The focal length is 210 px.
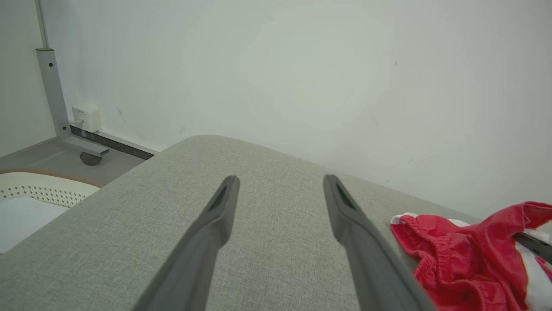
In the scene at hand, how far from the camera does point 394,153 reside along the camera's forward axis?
67.5 centimetres

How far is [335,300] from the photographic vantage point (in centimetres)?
19.6

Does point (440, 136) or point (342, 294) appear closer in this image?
point (342, 294)

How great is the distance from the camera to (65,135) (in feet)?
2.49

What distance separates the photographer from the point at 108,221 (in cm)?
22.7

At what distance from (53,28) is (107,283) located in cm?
101.7

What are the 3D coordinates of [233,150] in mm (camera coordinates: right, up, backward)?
(-81, -2, -424)

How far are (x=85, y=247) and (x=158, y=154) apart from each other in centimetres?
20.8

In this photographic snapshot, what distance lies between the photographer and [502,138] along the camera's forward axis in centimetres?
59.2

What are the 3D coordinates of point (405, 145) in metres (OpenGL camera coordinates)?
(0.408, 0.010, -0.658)

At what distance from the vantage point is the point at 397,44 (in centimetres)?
55.1

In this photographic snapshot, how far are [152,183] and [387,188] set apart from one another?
1.397 feet

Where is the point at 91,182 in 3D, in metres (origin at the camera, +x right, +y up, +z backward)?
(-0.458, -0.084, -0.523)

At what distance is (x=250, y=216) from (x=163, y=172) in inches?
6.13

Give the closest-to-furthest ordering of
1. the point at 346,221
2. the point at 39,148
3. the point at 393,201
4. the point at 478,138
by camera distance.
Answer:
the point at 346,221 < the point at 393,201 < the point at 478,138 < the point at 39,148

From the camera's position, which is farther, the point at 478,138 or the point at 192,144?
the point at 478,138

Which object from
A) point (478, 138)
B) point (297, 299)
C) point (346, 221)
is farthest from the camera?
point (478, 138)

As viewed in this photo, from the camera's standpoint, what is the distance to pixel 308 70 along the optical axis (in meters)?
0.62

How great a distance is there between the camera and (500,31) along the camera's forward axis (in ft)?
1.62

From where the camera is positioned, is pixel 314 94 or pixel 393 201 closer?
pixel 393 201

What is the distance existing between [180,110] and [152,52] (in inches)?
7.98

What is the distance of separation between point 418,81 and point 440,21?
0.15 meters

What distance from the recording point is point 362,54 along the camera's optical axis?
57.6 cm
